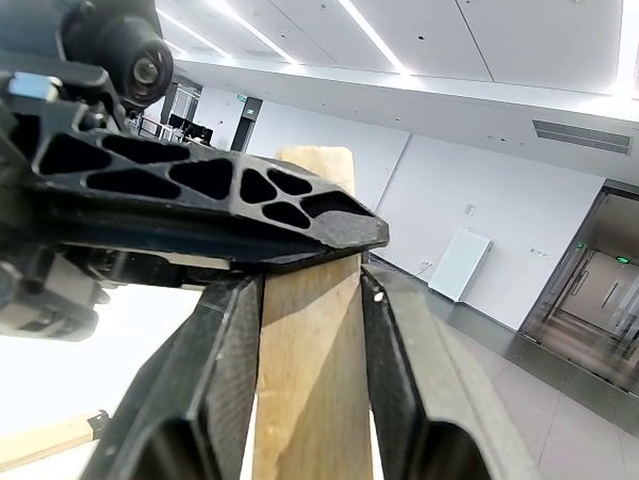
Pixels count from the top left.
(1) Checking: how far is the surface at (87, 380) from my camera right now?
Solution: 12.6 inches
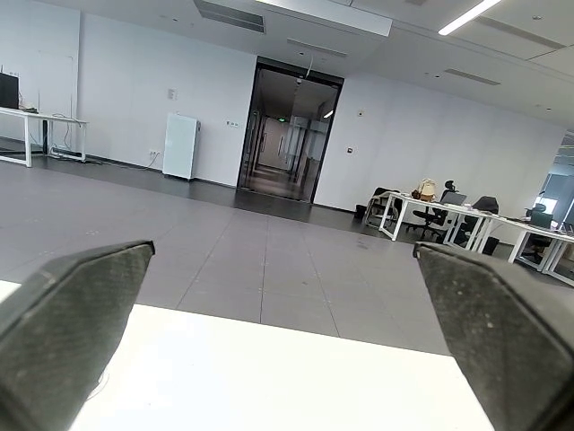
(2) Checking: how far is the surface at (474, 306) from my camera right now?
Solution: 2.6 inches
